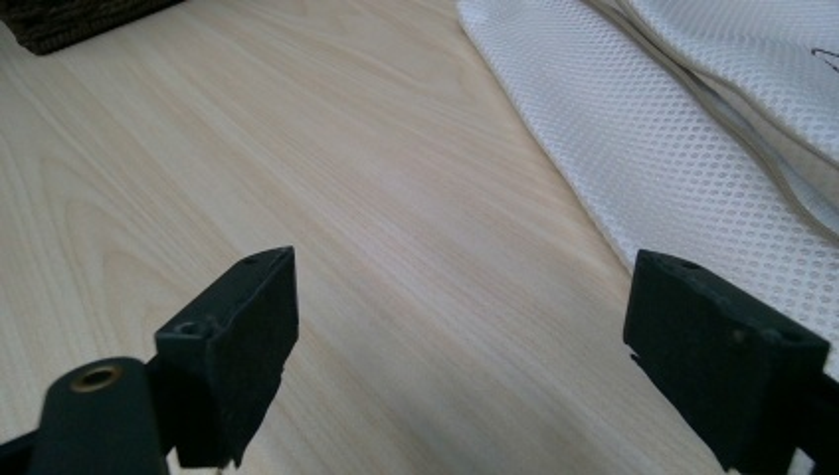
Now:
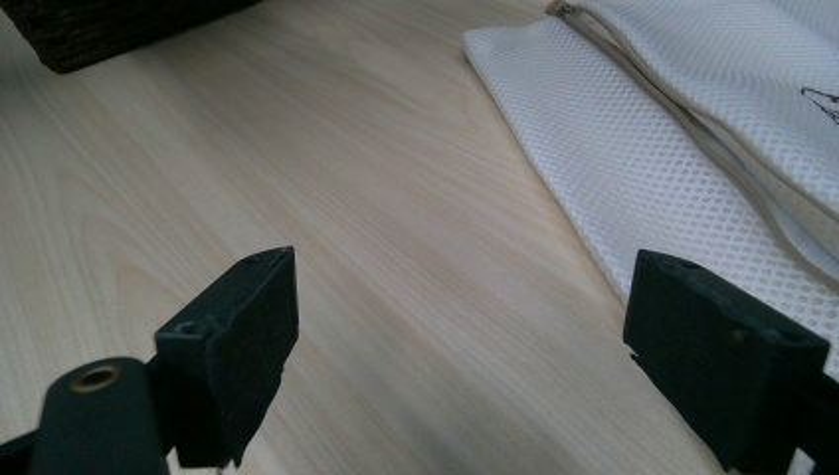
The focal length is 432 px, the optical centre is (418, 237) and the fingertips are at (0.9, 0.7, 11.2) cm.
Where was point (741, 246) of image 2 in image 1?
[751, 212]
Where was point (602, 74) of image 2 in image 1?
[603, 39]
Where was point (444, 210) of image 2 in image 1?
[441, 184]
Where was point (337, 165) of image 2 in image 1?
[328, 140]
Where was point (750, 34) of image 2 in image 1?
out of view
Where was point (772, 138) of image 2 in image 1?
[784, 98]
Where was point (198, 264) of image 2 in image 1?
[188, 245]
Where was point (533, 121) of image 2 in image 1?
[532, 90]
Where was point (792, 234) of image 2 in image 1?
[805, 198]
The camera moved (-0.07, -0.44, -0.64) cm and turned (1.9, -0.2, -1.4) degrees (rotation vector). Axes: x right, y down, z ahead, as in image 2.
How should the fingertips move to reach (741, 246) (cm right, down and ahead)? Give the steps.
Same point in image 1: (751, 212)
Lens distortion: small
Corrected for the turn = (751, 212) rotated by (-1.9, 0.2, 1.4) degrees = (753, 234)
Parallax in x = 753 - 741 = 12 px
Pixels from centre = 753 - 418 = 335 px
Depth = (focal length * move right - pixels from centre * move ahead) / parallax = (432 * (-0.07) - 335 * (-0.64)) / 12 = (-30.24 - (-214.4)) / 12 = 184.16 / 12 = 15.3 cm
Right of the camera = (x - centre x) * depth / focal length = (741 - 418) * 15.3 / 432 = 11.4 cm
Down from the camera = (y - centre y) * depth / focal length = (246 - 237) * 15.3 / 432 = 0.3 cm
From the fingertips = (right, down, depth) - fingertips = (11.4, 0.3, 15.3) - (0.9, 0.7, 11.2) = (10.5, -0.4, 4.1) cm
Between the fingers? no
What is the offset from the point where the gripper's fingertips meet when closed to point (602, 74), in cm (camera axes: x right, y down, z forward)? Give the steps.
Same point in image 1: (603, 39)
Lens distortion: small
Corrected for the turn = (603, 39) rotated by (-1.9, 0.2, 1.4) degrees = (607, 60)
Parallax in y = 60 - 74 = -14 px
Pixels from centre = 60 - 237 = -177 px
Depth = (focal length * move down - pixels from centre * move ahead) / parallax = (432 * (-0.44) - (-177) * (-0.64)) / (-14) = (-190.08 - 113.28) / (-14) = -303.36 / (-14) = 21.7 cm
Right of the camera = (x - centre x) * depth / focal length = (602 - 418) * 21.7 / 432 = 9.2 cm
Down from the camera = (y - centre y) * depth / focal length = (74 - 237) * 21.7 / 432 = -8.2 cm
From the fingertips = (right, down, depth) - fingertips = (9.2, -8.2, 21.7) - (0.9, 0.7, 11.2) = (8.3, -8.9, 10.5) cm
Between the fingers? no
